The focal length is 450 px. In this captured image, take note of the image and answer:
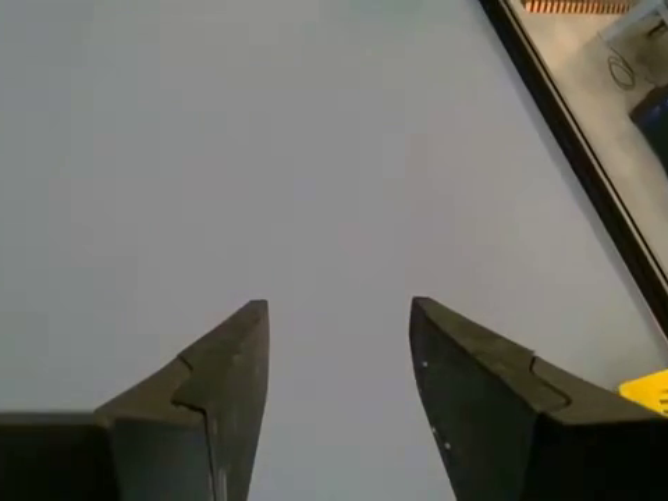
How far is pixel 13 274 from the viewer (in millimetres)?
208

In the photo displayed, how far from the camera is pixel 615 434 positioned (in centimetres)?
5.1

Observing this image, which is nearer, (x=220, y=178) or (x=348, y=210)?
(x=220, y=178)

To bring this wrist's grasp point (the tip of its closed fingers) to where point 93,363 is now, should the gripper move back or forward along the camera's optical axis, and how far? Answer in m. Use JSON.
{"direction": "forward", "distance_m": 0.101}

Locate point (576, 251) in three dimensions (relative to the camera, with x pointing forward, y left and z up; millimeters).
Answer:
(420, -214, -1)

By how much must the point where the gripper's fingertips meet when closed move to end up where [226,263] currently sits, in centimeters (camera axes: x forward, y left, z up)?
(15.3, 6.4, 1.0)

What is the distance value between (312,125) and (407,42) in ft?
0.53

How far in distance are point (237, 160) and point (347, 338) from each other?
134 mm

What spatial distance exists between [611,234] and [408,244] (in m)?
0.24

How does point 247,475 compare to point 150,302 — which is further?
point 150,302

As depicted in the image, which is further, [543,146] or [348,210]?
[543,146]

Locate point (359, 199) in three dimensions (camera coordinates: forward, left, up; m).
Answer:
(0.327, -0.018, 0.036)

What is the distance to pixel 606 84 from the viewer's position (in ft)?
7.24

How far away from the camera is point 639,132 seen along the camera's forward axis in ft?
7.06

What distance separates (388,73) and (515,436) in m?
0.38

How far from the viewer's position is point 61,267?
0.22m

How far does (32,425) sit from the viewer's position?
0.110 feet

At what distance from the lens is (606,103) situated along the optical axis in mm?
2130

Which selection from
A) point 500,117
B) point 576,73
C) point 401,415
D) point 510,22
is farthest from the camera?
point 576,73

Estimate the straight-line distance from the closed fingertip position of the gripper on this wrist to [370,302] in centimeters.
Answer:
19.0

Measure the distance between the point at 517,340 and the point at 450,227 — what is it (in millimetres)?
96

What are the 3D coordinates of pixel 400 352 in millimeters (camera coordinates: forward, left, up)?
(294, -41, -65)

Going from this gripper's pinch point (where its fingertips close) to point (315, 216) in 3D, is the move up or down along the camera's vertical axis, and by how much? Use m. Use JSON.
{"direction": "up", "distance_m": 0.041}

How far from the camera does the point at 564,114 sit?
19.09 inches

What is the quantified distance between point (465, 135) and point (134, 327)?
321 mm

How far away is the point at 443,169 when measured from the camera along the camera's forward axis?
38.1 centimetres

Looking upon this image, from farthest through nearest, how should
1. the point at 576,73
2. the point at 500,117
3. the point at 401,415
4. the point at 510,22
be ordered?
the point at 576,73 → the point at 510,22 → the point at 500,117 → the point at 401,415
